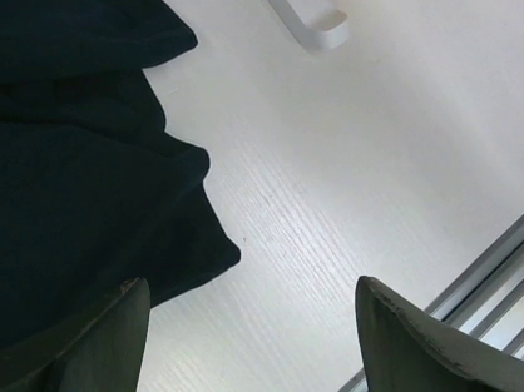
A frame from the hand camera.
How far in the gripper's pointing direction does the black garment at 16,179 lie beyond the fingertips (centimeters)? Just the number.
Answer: 11
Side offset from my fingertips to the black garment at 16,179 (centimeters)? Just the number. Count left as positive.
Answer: +13
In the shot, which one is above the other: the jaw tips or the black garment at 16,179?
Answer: the black garment at 16,179
